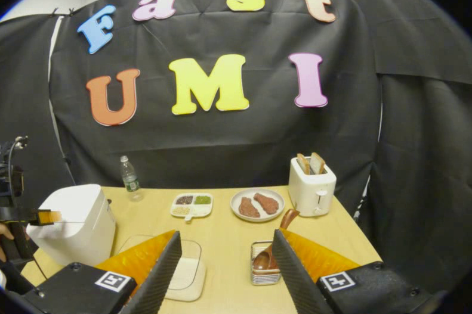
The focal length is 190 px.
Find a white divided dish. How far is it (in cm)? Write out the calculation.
Position in the image: (193, 206)
Edge pixels: (170, 207), (212, 207)
Apparent size = 212 - 170 = 42 px
Actual size ≈ 16.3 cm
Distance = focal length × actual size / apparent size = 190 × 16.3 / 42 = 73.7 cm
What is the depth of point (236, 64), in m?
0.80
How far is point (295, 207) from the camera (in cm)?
64.1
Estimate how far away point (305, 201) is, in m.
0.59
